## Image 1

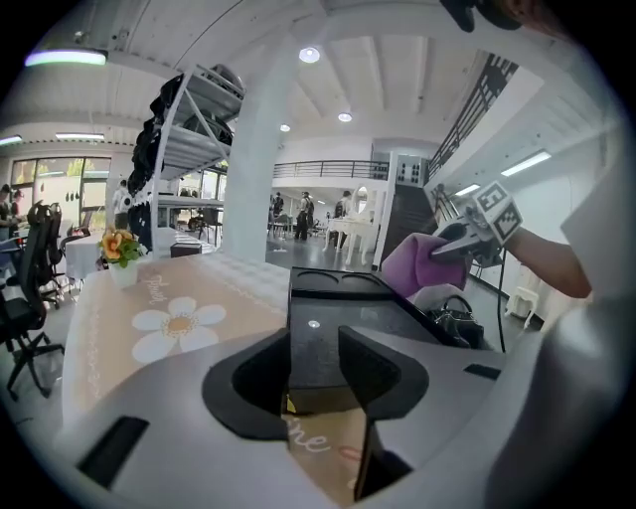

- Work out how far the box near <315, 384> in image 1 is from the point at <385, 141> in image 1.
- 5693 mm.
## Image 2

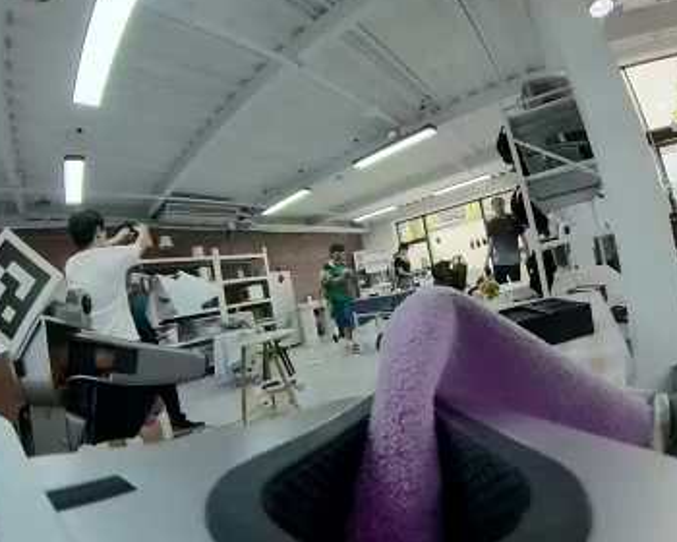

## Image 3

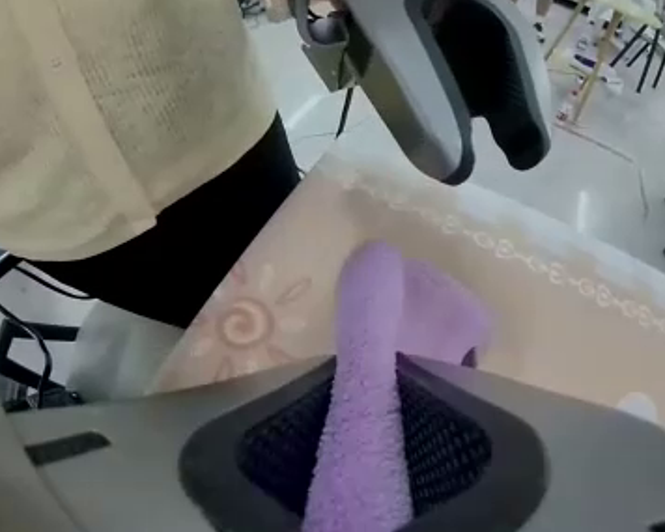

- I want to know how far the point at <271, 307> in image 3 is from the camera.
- 225 mm.
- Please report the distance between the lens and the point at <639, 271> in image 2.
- 913 mm.
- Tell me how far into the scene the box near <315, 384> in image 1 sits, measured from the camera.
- 100 mm.
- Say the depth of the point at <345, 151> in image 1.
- 4375 mm.
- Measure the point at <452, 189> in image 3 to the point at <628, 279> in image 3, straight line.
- 195 mm.
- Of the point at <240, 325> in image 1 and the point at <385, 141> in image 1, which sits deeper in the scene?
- The point at <385, 141> in image 1.
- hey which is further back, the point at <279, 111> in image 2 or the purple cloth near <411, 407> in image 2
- The point at <279, 111> in image 2.
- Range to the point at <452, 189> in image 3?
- 244 mm.
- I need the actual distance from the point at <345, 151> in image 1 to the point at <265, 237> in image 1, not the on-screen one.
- 4875 mm.
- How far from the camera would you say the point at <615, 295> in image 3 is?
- 182 mm.
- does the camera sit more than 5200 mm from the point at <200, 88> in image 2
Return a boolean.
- False
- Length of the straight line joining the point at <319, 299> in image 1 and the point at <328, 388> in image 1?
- 145 mm.
